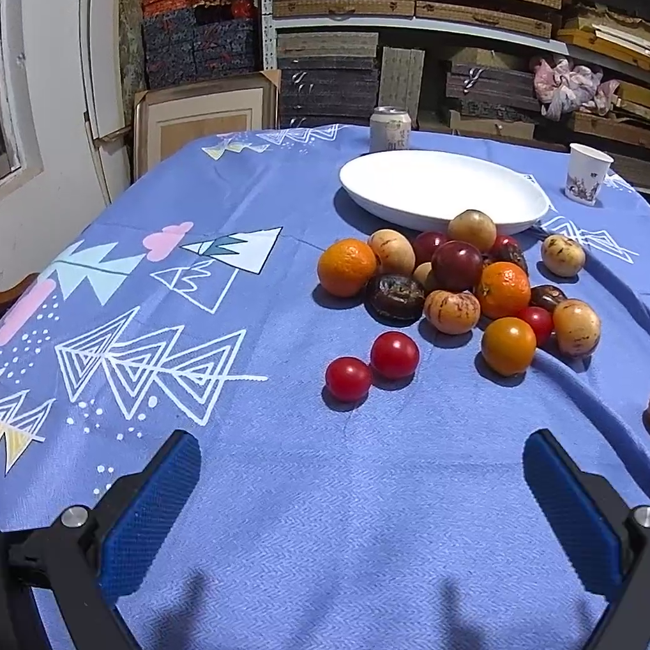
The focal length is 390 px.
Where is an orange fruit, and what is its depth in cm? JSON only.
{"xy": [347, 265], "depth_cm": 29.1}
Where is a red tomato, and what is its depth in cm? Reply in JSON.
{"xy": [393, 355], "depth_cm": 24.1}
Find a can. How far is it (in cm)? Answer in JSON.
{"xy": [389, 124], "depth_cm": 54.2}
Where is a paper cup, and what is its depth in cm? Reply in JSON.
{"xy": [588, 165], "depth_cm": 47.2}
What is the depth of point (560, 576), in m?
0.145
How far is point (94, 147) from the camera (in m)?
1.185
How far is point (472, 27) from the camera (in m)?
1.106
